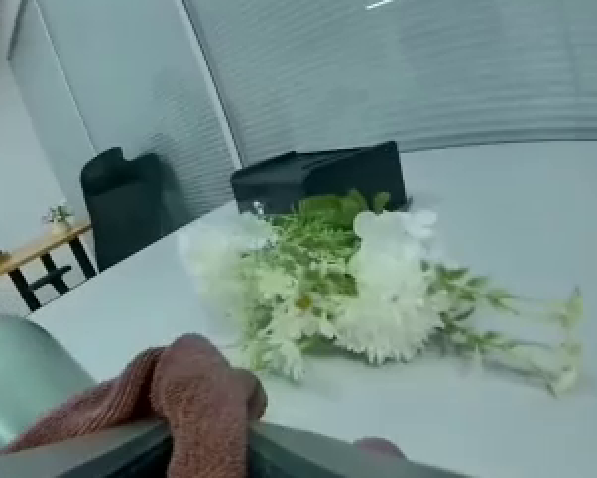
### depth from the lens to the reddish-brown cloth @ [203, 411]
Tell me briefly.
Measured from the camera, the reddish-brown cloth @ [203, 411] is 7.9cm away.

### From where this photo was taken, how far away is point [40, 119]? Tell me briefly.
In this image, the depth of point [40, 119] is roughly 177.7cm.

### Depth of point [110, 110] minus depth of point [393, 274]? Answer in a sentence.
Relative to the camera, point [110, 110] is deeper than point [393, 274] by 110.6cm.

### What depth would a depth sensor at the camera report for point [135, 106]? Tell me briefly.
Point [135, 106] lies at roughly 117.0cm from the camera.

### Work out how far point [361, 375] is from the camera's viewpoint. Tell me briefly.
The distance from the camera to point [361, 375] is 16.4cm.

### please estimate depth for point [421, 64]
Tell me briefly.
The camera is separated from point [421, 64] by 64.6cm.

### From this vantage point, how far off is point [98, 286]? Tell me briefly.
The range from the camera to point [98, 286] is 39.5cm.

